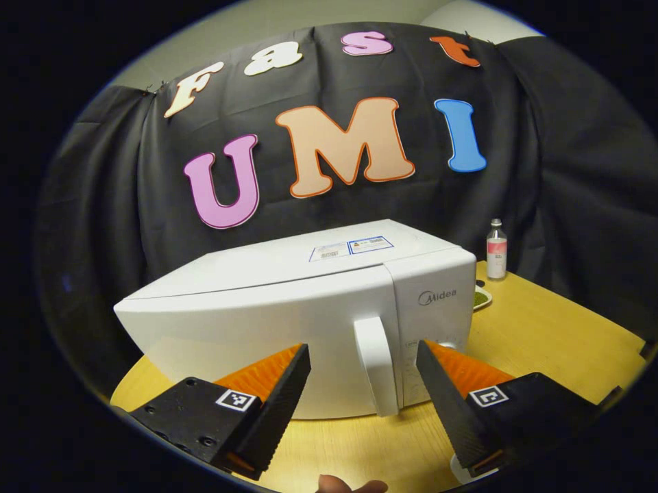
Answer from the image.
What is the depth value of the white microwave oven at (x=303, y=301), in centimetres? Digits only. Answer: 13.9
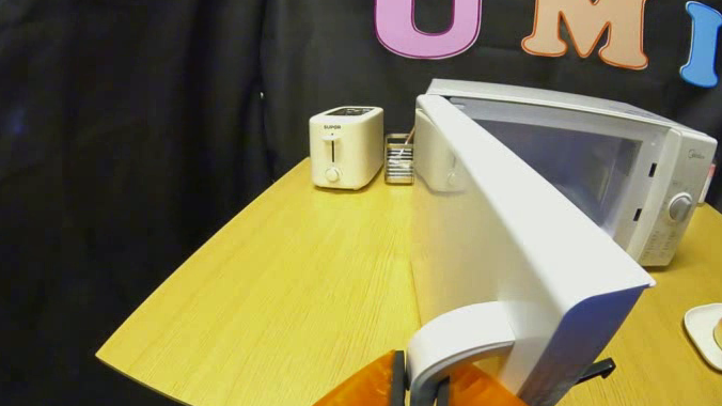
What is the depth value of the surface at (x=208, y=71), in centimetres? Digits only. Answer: 64.5
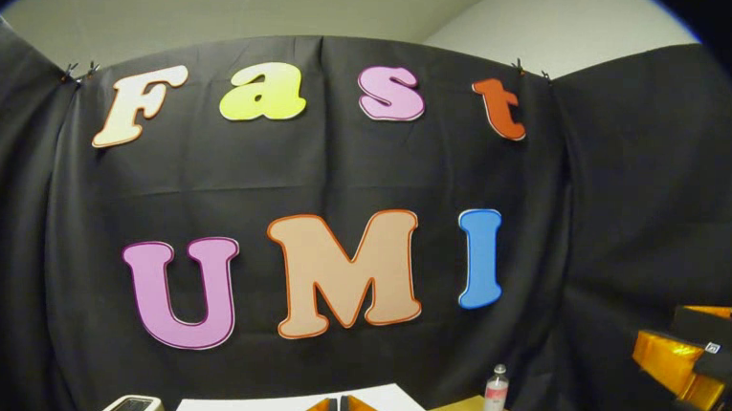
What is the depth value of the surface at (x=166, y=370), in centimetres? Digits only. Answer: 46.1
